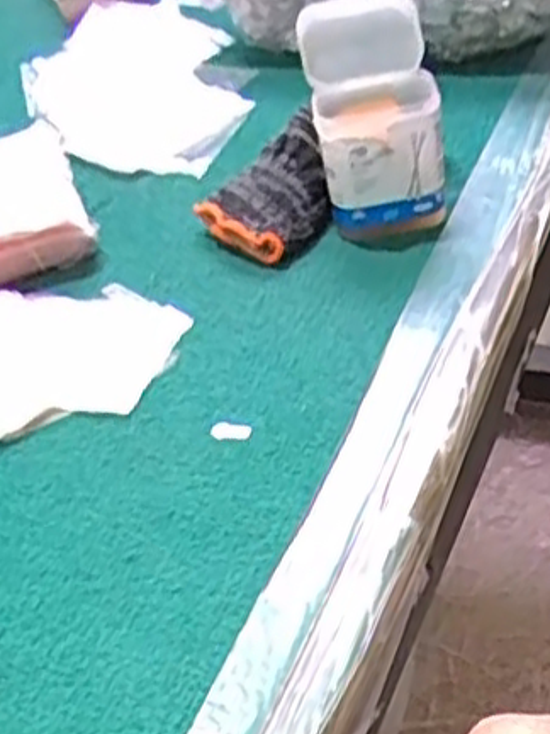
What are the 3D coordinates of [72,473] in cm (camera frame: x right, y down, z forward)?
(-9.2, 5.0, 47.5)

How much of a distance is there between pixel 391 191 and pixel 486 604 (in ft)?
2.076

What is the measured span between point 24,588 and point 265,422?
5.11 inches

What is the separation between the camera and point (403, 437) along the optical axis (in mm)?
449

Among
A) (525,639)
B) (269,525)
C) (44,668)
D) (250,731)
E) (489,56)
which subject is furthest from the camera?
(525,639)

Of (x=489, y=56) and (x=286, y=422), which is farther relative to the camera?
(x=489, y=56)

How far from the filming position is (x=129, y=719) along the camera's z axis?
0.361m

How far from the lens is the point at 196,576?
408mm

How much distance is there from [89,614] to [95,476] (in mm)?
81

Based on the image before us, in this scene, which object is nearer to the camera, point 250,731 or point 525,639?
point 250,731

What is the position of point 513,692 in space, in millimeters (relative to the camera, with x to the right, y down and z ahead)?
(238, 325, 967)

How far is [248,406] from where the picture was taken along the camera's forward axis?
1.601ft

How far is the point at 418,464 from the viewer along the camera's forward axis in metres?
0.436

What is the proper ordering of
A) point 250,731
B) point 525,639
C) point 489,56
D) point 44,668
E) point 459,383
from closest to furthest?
point 250,731 → point 44,668 → point 459,383 → point 489,56 → point 525,639

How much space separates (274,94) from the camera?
0.735 meters

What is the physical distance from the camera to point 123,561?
1.391ft

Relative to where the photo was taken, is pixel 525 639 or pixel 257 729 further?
pixel 525 639

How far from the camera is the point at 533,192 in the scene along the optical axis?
0.595 meters

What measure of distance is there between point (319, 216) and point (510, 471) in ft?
2.401

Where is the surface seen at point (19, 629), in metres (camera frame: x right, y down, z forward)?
(-0.101, 0.104, 0.405)

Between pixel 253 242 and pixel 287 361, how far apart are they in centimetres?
9.5

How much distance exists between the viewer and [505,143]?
651 mm

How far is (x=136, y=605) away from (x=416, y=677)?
676 mm
